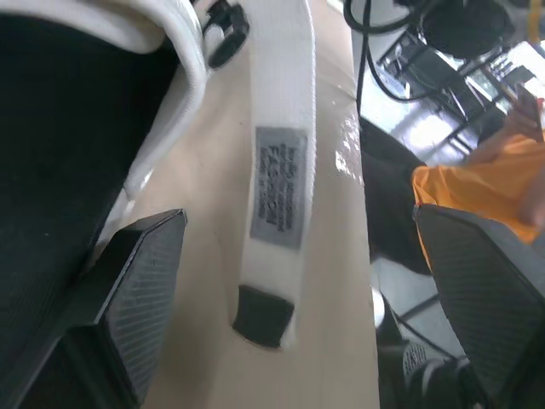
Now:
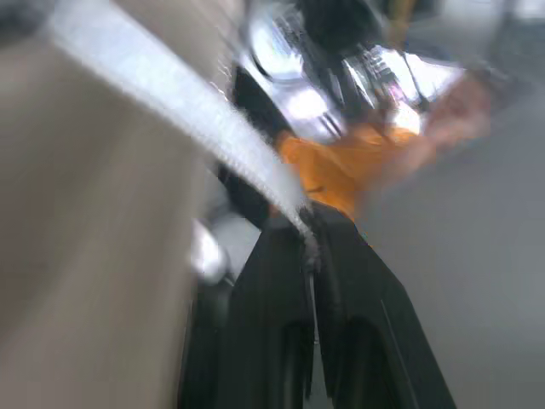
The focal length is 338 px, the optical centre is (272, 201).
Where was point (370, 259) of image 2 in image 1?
on the gripper
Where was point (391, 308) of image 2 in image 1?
on the gripper
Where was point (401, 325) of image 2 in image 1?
on the gripper
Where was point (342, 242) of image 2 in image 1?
on the gripper
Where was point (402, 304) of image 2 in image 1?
on the gripper
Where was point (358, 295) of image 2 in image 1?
on the gripper
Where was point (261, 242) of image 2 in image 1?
on the gripper
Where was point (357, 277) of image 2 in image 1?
on the gripper
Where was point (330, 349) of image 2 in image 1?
on the gripper
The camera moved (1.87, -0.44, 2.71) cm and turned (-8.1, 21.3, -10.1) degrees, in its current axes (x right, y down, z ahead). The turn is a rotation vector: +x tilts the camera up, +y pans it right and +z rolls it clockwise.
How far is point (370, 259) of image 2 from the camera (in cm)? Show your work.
In image 1: it moves with the camera, so can't triangulate
Depth ≈ 6.9 cm
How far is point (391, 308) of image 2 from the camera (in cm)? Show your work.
In image 1: it moves with the camera, so can't triangulate
Depth ≈ 6.1 cm
